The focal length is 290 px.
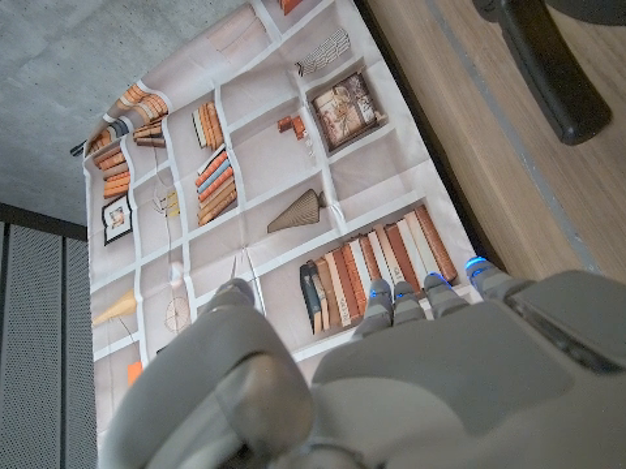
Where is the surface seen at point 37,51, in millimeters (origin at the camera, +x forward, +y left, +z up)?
(871, 749, 458)

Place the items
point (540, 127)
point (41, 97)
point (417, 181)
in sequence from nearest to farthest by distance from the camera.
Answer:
point (540, 127), point (417, 181), point (41, 97)

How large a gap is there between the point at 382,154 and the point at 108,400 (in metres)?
0.739

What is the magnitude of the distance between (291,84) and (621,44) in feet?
2.113

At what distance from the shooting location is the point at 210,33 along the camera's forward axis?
29.80 inches

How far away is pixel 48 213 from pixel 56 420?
81.4cm

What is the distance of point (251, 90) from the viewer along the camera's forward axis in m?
0.749

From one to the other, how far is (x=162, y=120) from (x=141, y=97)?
3.40 inches

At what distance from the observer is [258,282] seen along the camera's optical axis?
0.575 metres

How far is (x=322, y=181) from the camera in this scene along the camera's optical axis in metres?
0.586

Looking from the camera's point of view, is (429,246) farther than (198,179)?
No

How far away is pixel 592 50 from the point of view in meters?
0.150

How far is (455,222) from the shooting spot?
1.488 feet

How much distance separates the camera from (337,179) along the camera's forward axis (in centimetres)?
57.0

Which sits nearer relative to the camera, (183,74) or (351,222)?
(351,222)

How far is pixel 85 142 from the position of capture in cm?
90.3

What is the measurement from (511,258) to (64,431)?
5.046 feet

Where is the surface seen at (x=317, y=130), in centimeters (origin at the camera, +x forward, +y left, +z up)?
(63.0, -1.3, 20.3)

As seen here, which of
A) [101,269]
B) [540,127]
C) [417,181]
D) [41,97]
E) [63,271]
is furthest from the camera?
[63,271]

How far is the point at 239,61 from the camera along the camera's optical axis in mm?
788

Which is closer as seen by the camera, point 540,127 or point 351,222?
point 540,127

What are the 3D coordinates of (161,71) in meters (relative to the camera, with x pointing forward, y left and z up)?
(0.812, 0.395, 0.394)

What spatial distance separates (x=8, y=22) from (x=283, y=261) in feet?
3.002
